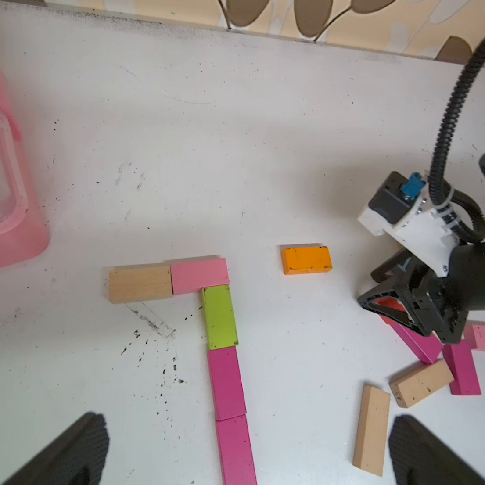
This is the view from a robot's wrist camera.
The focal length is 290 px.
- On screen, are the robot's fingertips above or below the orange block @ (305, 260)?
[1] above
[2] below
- 2
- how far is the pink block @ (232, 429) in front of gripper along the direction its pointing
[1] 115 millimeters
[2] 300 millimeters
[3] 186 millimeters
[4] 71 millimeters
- 1
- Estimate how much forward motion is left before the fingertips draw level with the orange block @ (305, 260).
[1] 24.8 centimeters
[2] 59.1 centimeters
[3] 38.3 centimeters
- 1
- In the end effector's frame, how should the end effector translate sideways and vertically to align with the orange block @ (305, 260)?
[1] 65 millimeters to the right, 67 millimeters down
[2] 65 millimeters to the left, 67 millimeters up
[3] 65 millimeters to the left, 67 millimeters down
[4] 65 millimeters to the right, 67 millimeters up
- 1
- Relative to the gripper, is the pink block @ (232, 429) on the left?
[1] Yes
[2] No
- 1
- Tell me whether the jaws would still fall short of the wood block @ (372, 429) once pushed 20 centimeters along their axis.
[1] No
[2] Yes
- 1
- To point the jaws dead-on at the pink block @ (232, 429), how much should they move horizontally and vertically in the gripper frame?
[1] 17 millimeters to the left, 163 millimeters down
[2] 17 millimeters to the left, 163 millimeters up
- 1
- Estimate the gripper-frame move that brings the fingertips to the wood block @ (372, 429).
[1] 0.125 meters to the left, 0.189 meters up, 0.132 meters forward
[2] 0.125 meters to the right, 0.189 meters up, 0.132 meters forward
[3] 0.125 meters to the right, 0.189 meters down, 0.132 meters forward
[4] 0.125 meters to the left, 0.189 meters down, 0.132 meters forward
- 3
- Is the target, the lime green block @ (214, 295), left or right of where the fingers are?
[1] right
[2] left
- 2
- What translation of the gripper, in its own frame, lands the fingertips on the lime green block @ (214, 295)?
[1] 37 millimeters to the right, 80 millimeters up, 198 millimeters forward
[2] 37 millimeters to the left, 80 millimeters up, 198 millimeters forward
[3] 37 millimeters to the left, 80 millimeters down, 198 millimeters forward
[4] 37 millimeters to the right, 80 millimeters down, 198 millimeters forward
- 3
